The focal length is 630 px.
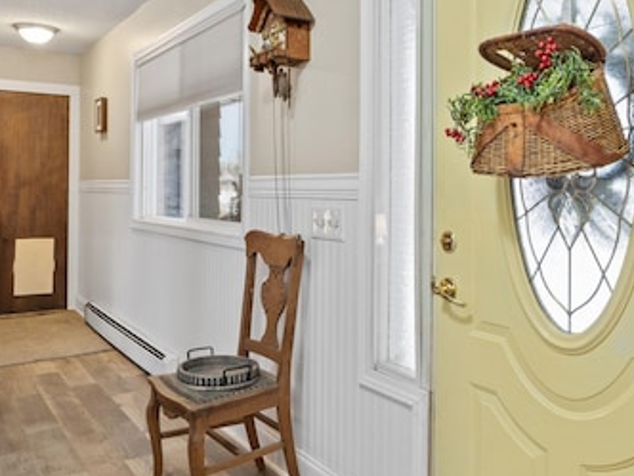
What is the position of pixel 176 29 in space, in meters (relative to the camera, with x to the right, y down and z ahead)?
(-0.83, -1.25, 3.77)

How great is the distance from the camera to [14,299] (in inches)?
232

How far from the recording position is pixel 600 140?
128 centimetres

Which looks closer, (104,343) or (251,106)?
(251,106)

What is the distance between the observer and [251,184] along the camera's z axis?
2.92 meters

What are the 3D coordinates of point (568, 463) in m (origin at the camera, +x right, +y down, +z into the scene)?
(0.60, 0.54, 1.49)

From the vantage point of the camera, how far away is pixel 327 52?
7.76ft

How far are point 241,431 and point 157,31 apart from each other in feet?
8.58

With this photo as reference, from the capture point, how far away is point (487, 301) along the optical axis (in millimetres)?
1705

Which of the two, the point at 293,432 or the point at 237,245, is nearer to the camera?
the point at 293,432

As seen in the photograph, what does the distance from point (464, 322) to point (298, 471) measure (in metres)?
1.12

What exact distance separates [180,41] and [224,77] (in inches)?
26.3

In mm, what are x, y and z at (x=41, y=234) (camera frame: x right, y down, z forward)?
(-2548, -41, 5950)

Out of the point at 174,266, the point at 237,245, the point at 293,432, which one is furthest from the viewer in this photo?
the point at 174,266

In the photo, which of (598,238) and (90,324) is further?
(90,324)

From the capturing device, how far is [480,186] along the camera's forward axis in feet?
5.64

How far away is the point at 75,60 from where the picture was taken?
6002mm

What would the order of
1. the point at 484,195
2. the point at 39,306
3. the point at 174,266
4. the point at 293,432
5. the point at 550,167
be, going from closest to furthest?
the point at 550,167 → the point at 484,195 → the point at 293,432 → the point at 174,266 → the point at 39,306

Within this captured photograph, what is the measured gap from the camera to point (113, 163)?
507 cm

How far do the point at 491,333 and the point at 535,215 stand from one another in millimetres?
344

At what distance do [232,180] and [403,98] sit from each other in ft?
5.04

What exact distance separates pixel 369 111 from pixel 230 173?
1.44m

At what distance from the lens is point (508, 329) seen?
165cm
